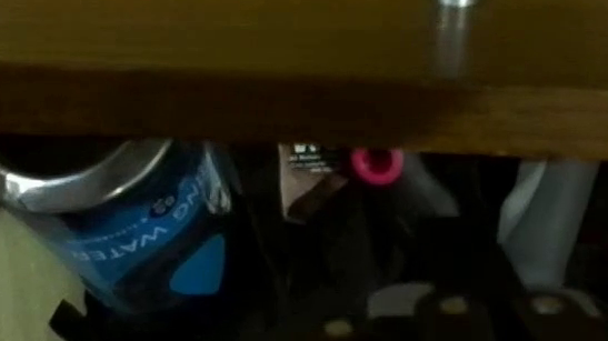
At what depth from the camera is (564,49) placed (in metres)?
0.183

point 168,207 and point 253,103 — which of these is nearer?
point 253,103

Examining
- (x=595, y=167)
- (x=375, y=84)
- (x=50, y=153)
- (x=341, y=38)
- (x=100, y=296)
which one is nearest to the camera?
(x=375, y=84)

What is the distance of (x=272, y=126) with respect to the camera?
16.7 cm

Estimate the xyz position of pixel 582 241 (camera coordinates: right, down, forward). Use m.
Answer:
(0.107, 0.027, 0.313)

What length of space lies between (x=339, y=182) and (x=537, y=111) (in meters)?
0.132

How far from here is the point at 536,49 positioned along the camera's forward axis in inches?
7.16

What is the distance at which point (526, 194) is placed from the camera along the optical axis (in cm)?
26.5

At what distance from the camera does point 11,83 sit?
165 millimetres

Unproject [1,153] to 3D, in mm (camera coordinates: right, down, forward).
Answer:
(-89, -5, 238)

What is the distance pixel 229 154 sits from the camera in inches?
10.94

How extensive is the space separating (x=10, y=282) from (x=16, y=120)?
12.8 centimetres

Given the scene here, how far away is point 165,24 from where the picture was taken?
18.9 cm

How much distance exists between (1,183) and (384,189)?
0.125 meters

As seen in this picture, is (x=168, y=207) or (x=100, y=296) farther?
(x=100, y=296)

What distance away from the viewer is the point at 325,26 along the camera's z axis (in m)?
0.192

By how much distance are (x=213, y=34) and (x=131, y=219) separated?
88mm

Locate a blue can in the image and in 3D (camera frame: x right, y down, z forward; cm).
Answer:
(138,226), at (-5.2, 1.7, 25.4)
